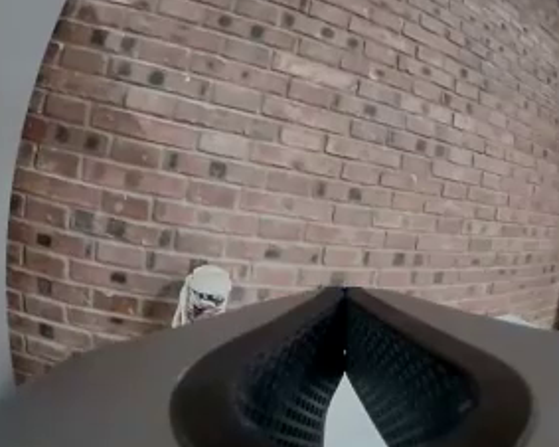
The cup at [208, 291] lies at roughly 605 mm from the camera.
Looking through the camera, pixel [409, 398] is about 80 mm away.
The distance from the camera to pixel [117, 101] comes out to 594 mm.
For pixel [550, 236] versus pixel [374, 412], the deeper object is pixel [550, 236].
Of pixel [194, 66] and pixel [536, 234], the one in front from the camera's view is pixel [194, 66].
The estimated distance from pixel [550, 236] to the cup at [208, 291] is 1384 mm.
Pixel [514, 190] has a depth from the camera of 910 mm.
A string stretched from pixel [409, 398] to pixel [514, 190] would measure 1188 mm.
